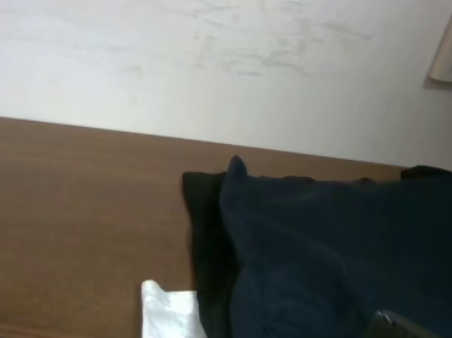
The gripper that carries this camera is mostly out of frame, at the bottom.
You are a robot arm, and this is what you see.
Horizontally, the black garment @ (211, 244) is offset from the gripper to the right.
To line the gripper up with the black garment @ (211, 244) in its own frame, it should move 2.9 centimetres to the right and 14.1 centimetres down.
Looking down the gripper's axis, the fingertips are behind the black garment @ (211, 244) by 25.3 centimetres.
